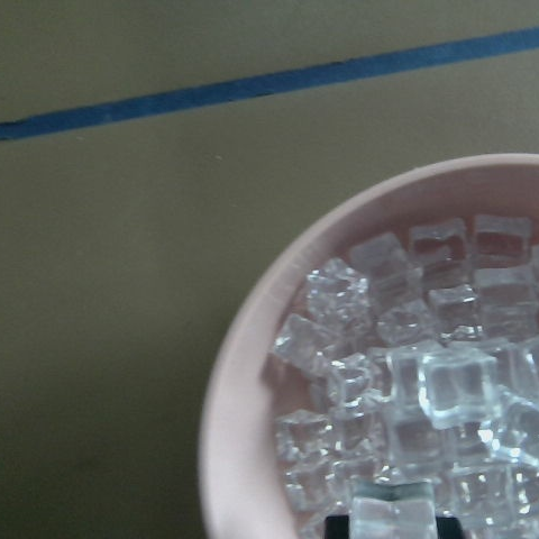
Would the ice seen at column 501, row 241 have to move rightward in the picture to reach its centre? No.
Turning the picture 90 degrees anticlockwise into portrait, which half would hold the ice, the bottom or top? Top.
